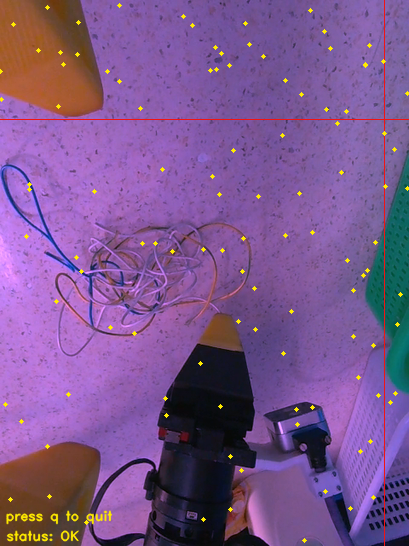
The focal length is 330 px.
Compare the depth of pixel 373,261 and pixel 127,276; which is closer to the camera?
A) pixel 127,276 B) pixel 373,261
A
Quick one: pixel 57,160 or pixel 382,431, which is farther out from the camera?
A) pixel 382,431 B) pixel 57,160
A
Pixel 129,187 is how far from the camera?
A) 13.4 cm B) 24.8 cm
B
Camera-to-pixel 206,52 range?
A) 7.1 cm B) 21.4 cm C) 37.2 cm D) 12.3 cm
B
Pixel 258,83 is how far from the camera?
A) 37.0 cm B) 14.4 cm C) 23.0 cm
C
